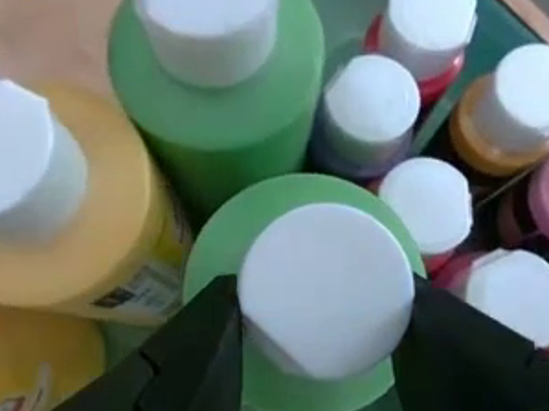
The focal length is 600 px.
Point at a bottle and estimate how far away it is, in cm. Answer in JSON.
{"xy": [28, 180], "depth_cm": 9.8}
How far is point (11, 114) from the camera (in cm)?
10.1
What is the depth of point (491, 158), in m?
0.194
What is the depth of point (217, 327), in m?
0.081
